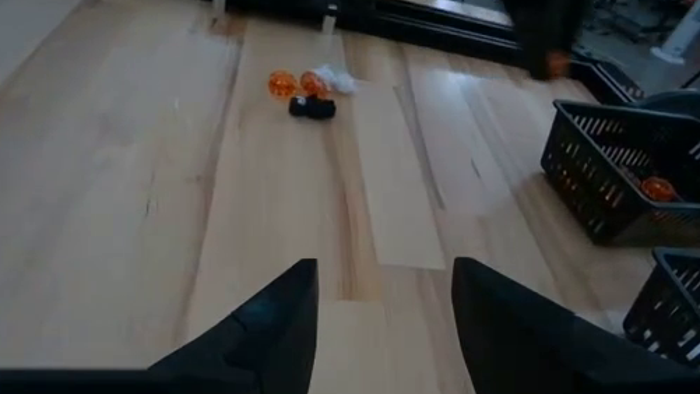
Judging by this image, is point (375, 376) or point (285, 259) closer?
point (375, 376)

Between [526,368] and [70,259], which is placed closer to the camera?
[526,368]

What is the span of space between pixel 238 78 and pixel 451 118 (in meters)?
0.181

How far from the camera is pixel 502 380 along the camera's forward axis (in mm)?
79

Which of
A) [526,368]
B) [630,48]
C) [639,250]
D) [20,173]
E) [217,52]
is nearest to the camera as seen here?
[526,368]

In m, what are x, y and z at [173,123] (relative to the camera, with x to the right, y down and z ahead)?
(-0.115, -0.048, 0.291)

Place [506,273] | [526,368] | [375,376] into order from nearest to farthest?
1. [526,368]
2. [375,376]
3. [506,273]

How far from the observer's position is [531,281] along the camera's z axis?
0.270 metres

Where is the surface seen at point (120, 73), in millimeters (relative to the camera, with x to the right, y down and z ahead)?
(-163, -88, 315)

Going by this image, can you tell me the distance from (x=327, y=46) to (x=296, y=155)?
0.179 m

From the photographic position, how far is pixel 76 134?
10.25 inches

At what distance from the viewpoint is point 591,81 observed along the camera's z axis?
514 millimetres

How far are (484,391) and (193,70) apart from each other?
32.3cm

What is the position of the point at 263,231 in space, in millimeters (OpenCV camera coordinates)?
(-47, 19, 244)

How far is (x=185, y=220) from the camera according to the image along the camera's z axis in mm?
236

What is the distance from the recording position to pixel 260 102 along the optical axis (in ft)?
1.097

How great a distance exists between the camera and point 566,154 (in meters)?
0.327

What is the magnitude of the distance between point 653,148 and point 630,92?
118 millimetres

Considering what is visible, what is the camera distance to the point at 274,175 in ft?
0.915

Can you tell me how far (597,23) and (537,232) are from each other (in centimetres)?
412.4

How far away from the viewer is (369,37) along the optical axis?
1.564 feet

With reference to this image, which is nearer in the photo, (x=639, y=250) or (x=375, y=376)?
(x=375, y=376)

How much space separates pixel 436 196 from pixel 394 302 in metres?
0.098
